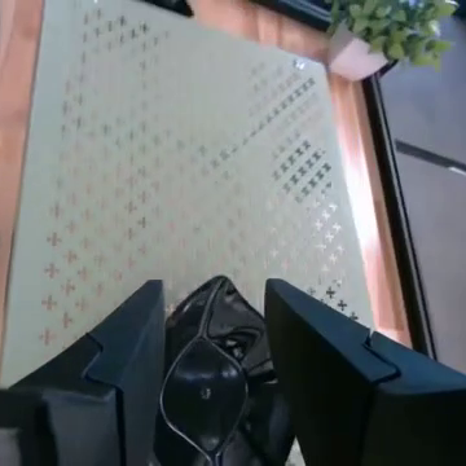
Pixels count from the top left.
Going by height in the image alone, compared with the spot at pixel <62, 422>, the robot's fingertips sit higher.
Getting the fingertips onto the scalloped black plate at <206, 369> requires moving 0 cm to the left, 7 cm down and 7 cm forward.
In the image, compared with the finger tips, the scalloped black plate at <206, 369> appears lower.
